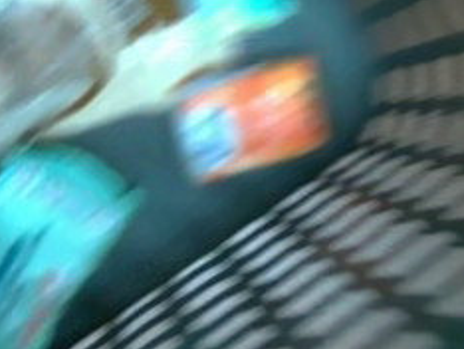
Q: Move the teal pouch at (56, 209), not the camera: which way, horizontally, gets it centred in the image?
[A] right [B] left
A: A
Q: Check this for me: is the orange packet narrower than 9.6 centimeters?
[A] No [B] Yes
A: B
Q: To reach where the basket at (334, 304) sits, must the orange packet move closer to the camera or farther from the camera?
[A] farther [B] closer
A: B
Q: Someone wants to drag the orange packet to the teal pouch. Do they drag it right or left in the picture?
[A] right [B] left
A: B
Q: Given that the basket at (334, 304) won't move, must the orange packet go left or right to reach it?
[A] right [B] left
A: A
